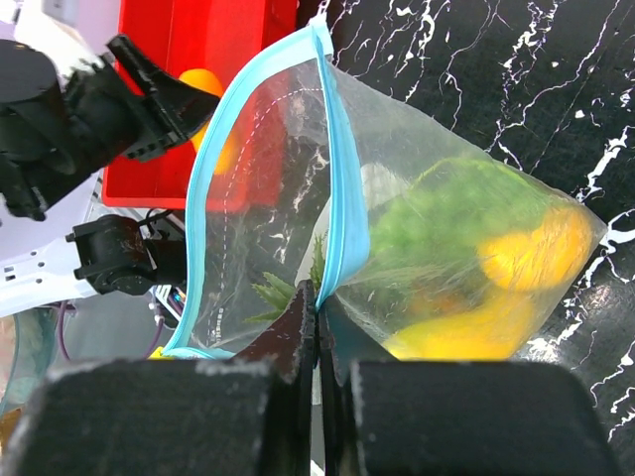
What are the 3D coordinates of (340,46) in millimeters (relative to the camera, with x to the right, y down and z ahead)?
(22, -224, 440)

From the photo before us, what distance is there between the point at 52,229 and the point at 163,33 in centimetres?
40.5

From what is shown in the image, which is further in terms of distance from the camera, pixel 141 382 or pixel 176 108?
pixel 176 108

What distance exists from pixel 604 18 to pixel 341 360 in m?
0.373

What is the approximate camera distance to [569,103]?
31.4 cm

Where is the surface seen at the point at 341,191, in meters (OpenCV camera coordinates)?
(0.006, -0.016, 0.121)

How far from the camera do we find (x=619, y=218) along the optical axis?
29.1cm

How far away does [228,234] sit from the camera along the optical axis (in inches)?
8.58

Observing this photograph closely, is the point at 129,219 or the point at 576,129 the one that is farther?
the point at 129,219

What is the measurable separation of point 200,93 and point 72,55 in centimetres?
11.6

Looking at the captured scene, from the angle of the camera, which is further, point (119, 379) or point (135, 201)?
point (135, 201)

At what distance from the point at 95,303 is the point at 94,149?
0.485 meters

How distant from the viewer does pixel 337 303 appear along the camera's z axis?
0.391ft

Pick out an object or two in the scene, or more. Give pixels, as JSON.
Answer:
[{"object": "light blue zip strip", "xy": [342, 212]}]

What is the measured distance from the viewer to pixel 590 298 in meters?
0.298

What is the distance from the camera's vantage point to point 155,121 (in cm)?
35.1

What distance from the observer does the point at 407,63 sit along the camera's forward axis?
0.394 m

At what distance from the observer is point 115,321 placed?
0.659 m
